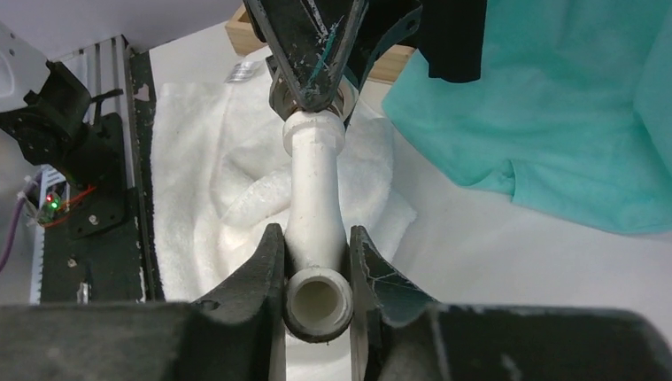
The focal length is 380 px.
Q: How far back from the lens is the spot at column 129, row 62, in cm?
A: around 64.2cm
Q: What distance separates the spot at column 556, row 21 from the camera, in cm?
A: around 41.1cm
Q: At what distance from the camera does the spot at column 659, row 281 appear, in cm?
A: around 34.0cm
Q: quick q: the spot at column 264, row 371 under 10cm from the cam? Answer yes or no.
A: yes
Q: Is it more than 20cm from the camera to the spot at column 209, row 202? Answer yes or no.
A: yes
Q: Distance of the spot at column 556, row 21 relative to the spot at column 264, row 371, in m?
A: around 0.477m
